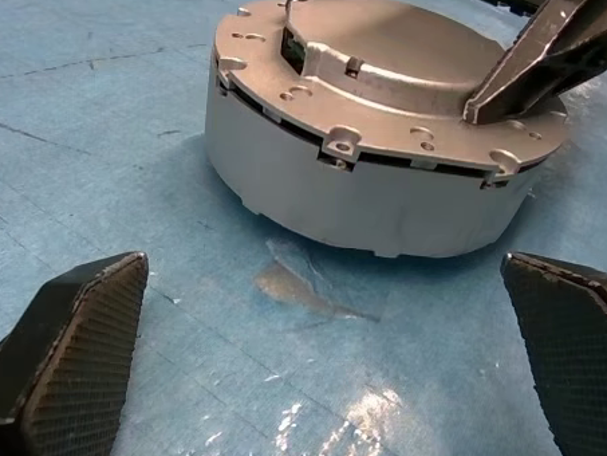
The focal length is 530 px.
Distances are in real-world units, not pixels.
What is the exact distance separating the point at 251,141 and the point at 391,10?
0.214 ft

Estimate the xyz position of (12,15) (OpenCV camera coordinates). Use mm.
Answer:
(-112, -82, 197)

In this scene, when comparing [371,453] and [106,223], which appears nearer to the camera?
[371,453]

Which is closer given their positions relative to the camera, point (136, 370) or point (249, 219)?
point (136, 370)

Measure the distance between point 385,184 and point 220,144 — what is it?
42 millimetres

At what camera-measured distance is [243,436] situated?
9.0cm

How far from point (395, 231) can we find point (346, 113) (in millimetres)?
29

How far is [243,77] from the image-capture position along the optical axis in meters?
0.12

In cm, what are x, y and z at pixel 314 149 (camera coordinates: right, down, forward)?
(0.2, -1.6, 10.9)

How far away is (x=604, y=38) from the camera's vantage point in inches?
4.88

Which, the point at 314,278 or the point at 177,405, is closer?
the point at 177,405

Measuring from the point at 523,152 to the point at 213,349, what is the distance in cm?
7.8

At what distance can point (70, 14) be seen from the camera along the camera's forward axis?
20.8cm

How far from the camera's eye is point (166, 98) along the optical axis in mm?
171

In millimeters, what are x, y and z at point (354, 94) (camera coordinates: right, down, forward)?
(11, -30, 119)

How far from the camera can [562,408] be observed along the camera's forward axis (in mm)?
86

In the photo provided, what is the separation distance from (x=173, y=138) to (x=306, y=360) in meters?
0.08

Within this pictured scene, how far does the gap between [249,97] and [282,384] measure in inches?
2.36

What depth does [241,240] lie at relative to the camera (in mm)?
127

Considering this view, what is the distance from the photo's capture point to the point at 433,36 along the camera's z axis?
5.58 inches

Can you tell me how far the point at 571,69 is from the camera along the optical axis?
0.13m
